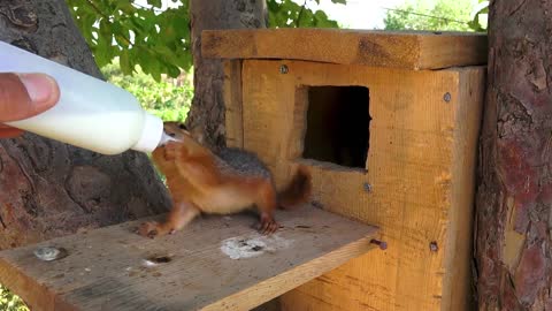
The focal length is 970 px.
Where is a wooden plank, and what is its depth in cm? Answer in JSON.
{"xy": [349, 46], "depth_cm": 85.7}
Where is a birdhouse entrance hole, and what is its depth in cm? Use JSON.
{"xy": [338, 126], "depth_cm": 116.6}
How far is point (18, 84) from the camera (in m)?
0.706
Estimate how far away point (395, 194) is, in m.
0.898
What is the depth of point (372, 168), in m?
0.914
